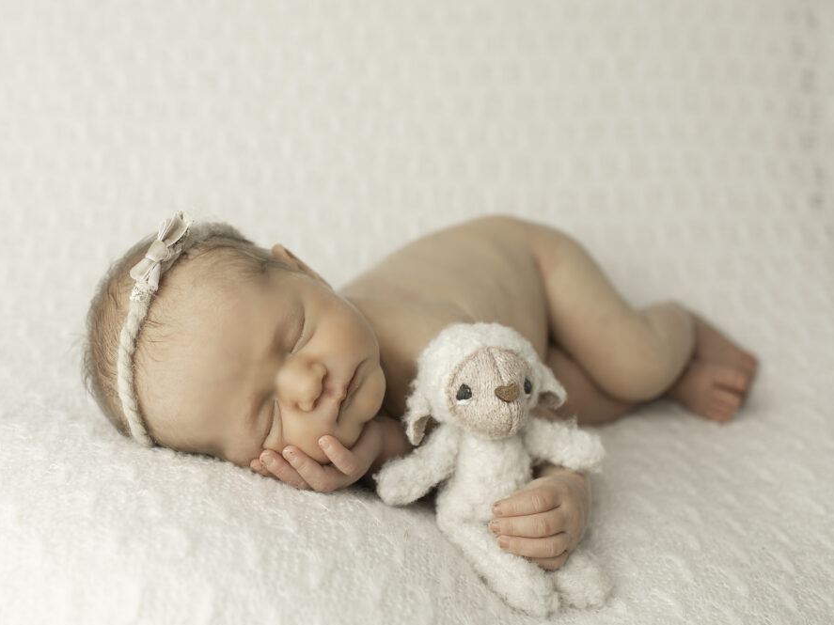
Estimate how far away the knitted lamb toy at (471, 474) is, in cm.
48.1
